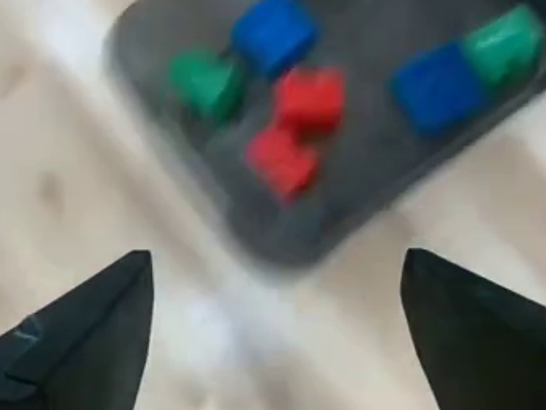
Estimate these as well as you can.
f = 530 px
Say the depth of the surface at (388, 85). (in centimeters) 29.3 centimetres
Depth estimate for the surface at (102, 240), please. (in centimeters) 30.5 centimetres
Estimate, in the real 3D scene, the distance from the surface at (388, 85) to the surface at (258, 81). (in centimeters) 7.2 centimetres
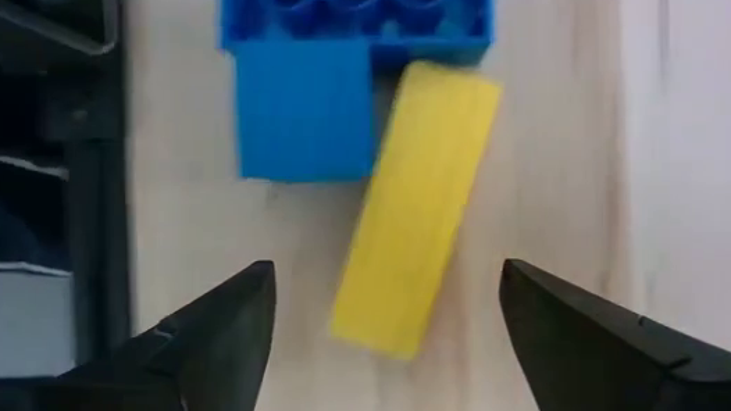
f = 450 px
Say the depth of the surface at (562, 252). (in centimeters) 12.4 centimetres
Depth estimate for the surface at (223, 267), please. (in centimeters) 12.9 centimetres
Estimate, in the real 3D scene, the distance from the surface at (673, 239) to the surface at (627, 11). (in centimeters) 6.3 centimetres
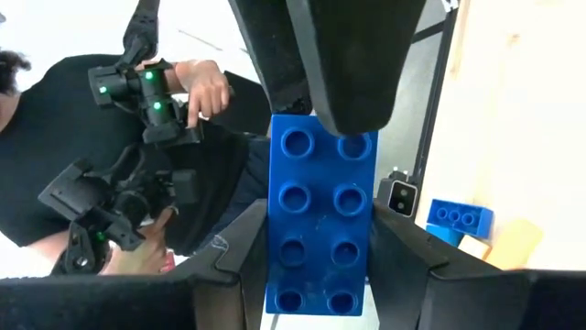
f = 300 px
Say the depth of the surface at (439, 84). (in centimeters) 45.2 centimetres
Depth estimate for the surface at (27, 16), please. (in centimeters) 178.0 centimetres
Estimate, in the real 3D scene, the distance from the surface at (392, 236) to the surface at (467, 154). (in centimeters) 36.1 centimetres
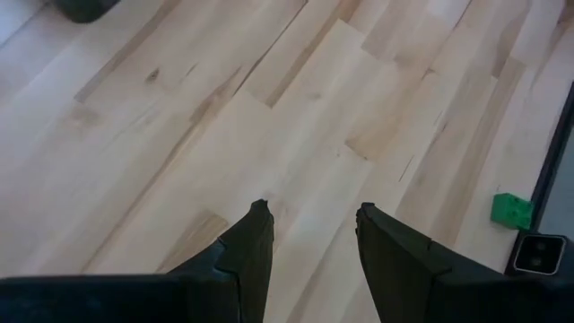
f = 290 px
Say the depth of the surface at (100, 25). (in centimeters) 32.1 centimetres
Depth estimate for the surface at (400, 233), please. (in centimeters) 7.9 centimetres
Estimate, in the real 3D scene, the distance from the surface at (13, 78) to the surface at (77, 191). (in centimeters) 13.8 centimetres
